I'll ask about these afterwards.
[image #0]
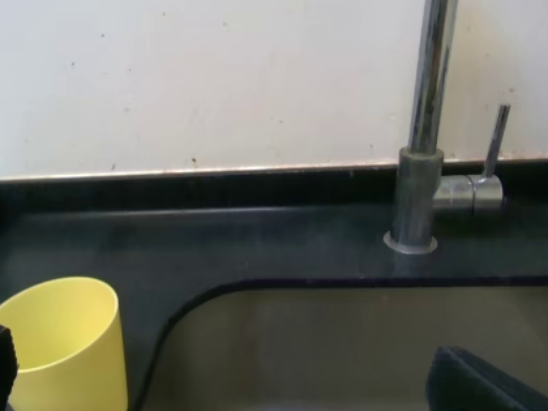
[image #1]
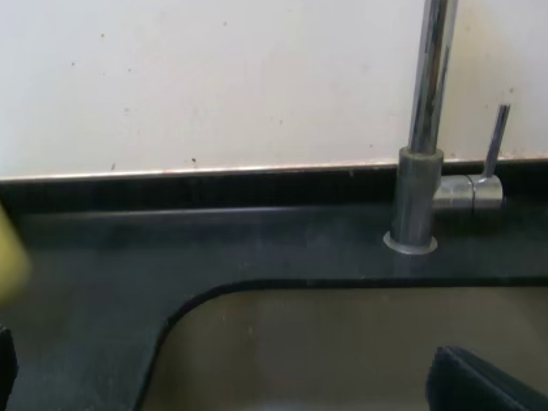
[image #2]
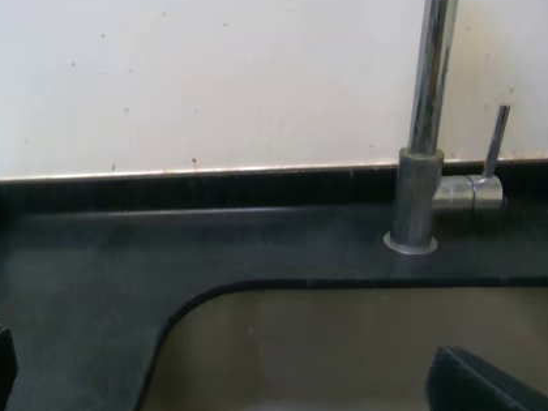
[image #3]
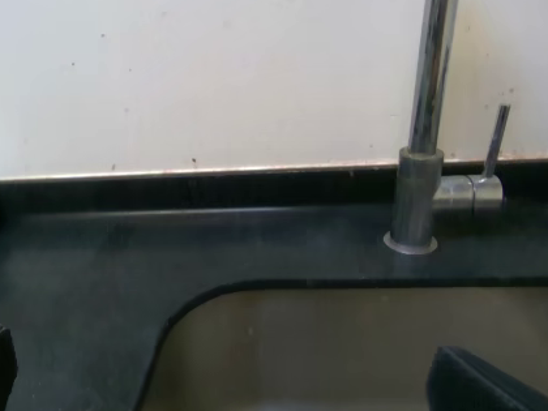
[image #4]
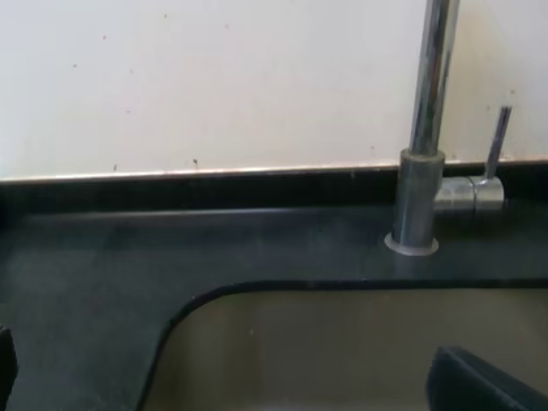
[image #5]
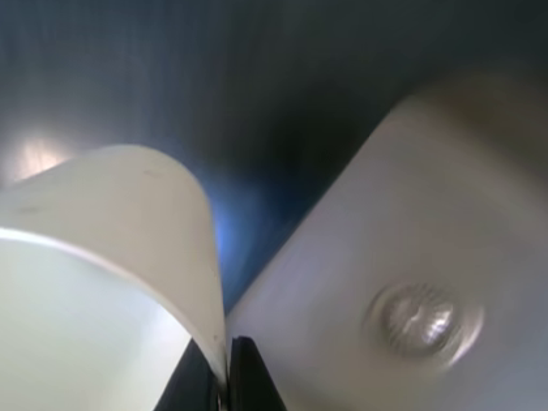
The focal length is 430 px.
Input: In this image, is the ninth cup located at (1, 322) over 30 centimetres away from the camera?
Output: nope
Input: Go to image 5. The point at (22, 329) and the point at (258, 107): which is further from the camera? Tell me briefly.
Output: That would be the point at (258, 107).
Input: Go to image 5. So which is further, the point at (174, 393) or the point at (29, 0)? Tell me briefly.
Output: The point at (29, 0), it's more distant.
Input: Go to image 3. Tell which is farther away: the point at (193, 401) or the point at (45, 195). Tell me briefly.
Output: The point at (45, 195) is the farther one.
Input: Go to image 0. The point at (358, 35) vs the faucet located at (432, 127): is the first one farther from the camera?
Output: yep
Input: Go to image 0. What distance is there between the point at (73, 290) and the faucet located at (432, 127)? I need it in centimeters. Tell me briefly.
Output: Approximately 33.3 centimetres.
